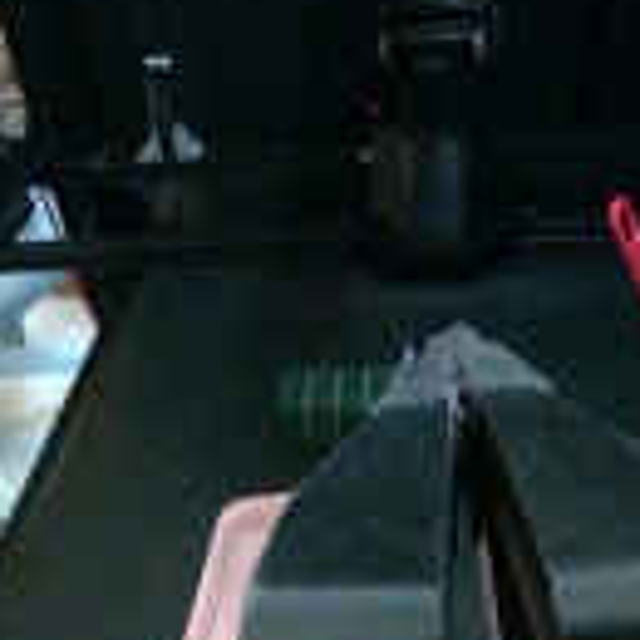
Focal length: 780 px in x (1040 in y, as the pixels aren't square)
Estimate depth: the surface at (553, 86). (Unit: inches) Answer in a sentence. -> The depth is 33 inches.
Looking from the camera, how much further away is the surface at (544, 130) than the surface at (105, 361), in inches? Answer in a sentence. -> It's 7 inches farther away.
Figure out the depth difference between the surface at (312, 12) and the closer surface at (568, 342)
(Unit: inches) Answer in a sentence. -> I'd say 9 inches.
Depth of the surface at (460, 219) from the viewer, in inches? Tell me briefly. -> Roughly 27 inches.
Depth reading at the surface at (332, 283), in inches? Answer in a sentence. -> The depth is 28 inches.
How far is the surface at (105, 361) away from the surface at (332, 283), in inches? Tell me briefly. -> Somewhere around 8 inches.
